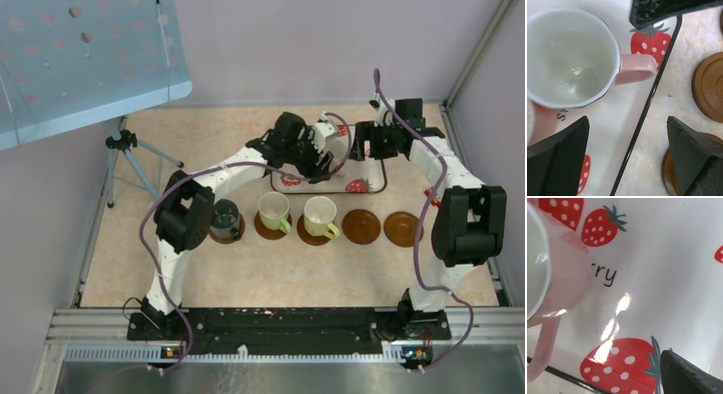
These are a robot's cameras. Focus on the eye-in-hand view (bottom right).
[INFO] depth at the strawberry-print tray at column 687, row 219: 9.6 inches
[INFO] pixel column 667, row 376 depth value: 5.3 inches
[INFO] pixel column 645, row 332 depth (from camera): 10.0 inches
